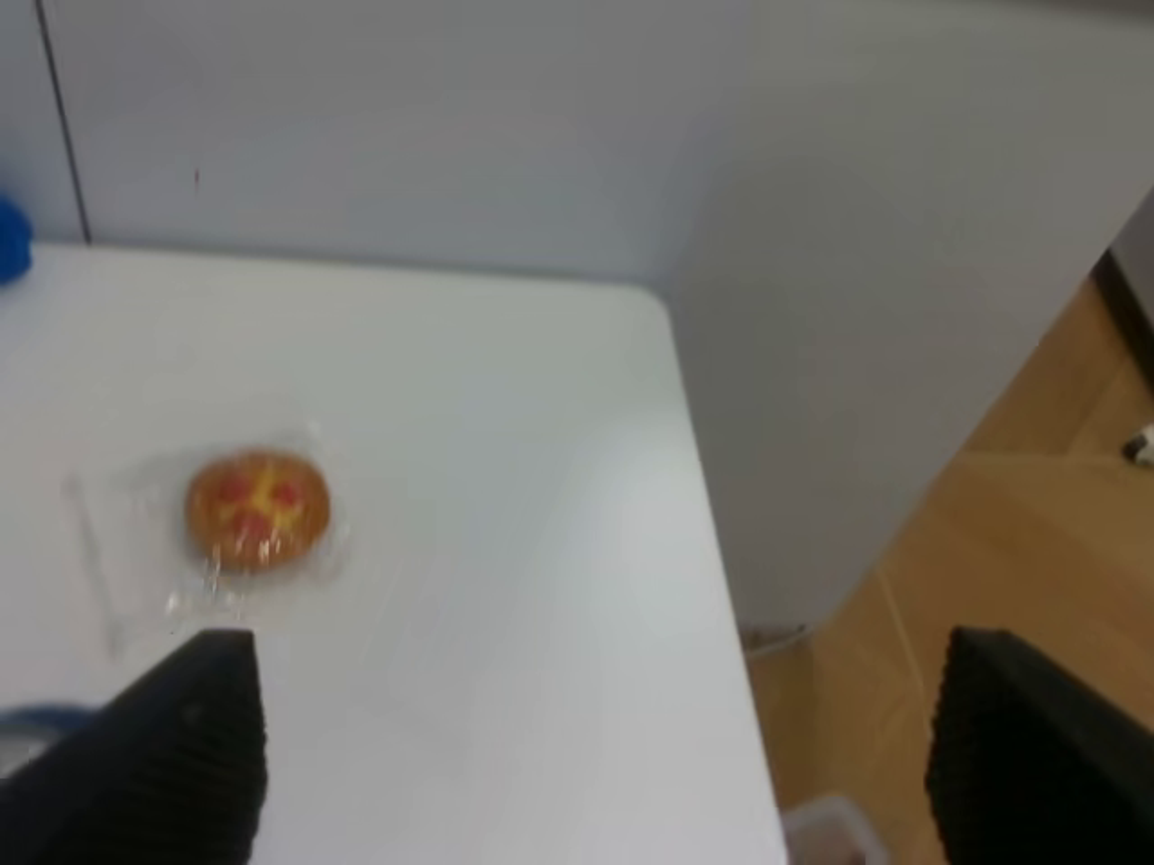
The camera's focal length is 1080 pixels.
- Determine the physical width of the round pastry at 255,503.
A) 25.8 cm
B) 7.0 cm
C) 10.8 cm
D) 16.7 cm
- B)
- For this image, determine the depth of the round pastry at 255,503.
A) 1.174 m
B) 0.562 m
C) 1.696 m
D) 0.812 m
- B)
